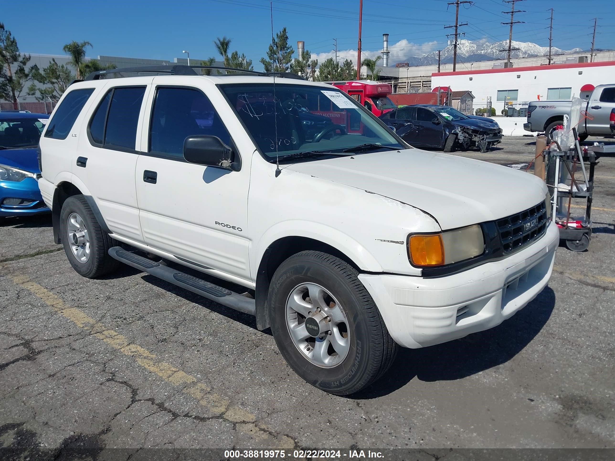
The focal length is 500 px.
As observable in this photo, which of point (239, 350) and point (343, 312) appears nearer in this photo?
point (343, 312)

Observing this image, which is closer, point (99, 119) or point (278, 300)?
point (278, 300)

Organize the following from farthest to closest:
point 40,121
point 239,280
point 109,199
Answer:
point 40,121 → point 109,199 → point 239,280

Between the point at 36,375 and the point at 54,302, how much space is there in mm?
1343

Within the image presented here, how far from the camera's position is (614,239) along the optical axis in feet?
19.8

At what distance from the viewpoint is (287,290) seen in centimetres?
305

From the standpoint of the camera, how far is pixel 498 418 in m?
2.79

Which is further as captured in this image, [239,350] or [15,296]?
[15,296]

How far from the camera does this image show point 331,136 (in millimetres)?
3891

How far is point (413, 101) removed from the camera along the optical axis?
42.4 metres

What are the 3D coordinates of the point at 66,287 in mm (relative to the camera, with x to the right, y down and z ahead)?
(-2386, 569, 4906)

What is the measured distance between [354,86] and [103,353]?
16.5 m

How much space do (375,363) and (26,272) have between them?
4.38 meters

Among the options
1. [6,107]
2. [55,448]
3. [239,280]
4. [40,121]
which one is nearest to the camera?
[55,448]

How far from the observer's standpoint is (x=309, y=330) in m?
3.03

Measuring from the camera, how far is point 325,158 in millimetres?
3453

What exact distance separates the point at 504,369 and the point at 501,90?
1735 inches

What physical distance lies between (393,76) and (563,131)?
7428 centimetres

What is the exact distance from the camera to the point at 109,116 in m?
4.51

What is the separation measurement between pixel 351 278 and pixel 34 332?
281 cm

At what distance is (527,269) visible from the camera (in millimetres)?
2957

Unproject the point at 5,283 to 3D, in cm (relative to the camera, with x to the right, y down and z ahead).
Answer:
(-311, 55, 509)

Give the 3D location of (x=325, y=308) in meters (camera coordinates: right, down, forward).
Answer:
(0.11, 0.46, 2.93)
